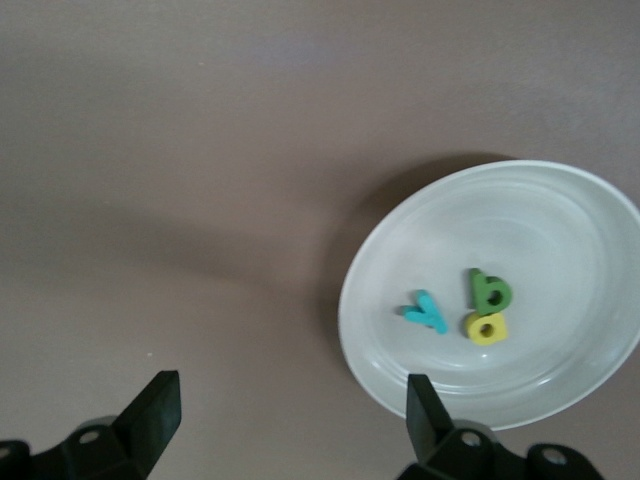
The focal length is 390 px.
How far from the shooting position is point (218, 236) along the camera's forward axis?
25.2cm

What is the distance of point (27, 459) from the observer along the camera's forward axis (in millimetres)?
103

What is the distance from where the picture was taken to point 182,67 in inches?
8.45

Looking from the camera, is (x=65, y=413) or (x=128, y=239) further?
(x=65, y=413)

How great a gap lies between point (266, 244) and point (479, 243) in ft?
0.451

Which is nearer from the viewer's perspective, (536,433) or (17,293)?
(17,293)

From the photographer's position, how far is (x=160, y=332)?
0.917 ft

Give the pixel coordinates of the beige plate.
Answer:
(560, 251)

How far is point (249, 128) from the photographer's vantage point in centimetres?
22.7

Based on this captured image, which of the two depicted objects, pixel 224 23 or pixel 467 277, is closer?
pixel 224 23

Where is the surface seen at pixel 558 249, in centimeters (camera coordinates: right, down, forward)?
(15.3, 0.5, 24.9)

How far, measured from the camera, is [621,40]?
0.689 feet

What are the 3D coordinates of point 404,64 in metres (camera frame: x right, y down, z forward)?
(0.046, -0.098, 0.214)

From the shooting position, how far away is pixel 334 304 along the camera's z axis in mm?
271

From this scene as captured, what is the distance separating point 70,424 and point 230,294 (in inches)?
7.38

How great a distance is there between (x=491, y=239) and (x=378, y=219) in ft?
0.242

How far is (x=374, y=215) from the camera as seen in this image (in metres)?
0.246

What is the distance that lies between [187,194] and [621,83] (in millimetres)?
262
